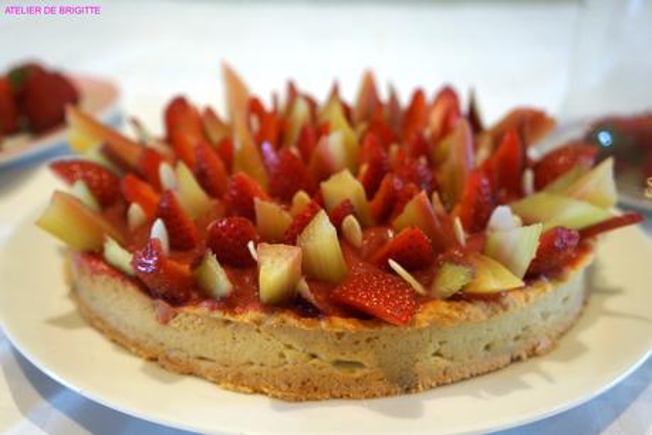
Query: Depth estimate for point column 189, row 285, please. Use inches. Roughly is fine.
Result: 20 in
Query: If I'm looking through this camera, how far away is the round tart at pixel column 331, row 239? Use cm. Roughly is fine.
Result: 49 cm
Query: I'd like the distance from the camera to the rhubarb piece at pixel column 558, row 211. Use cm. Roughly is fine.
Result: 53 cm
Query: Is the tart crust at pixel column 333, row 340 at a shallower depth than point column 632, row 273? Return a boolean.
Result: true
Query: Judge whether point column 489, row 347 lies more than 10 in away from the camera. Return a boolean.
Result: true
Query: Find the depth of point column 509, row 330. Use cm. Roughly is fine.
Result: 50 cm
